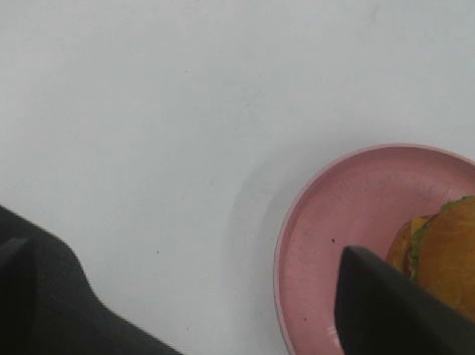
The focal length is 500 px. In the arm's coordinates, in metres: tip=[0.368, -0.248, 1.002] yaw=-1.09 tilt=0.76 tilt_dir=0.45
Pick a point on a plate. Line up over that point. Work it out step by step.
Plate: pixel (344, 225)
Where the gripper would land: (171, 332)
Offset right in the image ≈ 0.127 m
Offset up in the image ≈ 0.074 m
Image right, in the arm's axes = (cos(yaw), sin(yaw)) = (cos(-1.09), sin(-1.09)) = (0.462, -0.887)
Image up, in the arm's axes = (-sin(yaw), cos(yaw)) = (0.887, 0.462)
Move = offset right × image right + offset up × image up = 0.127 × (0.462, -0.887) + 0.074 × (0.887, 0.462) = (0.124, -0.078) m
Target = tip + move = (0.368, -0.248) + (0.124, -0.078) = (0.492, -0.326) m
Length of the move = √(0.124² + (-0.078)²) = 0.146 m
Lined up before the move (within 0.02 m)? 0.146 ≥ 0.02, so no
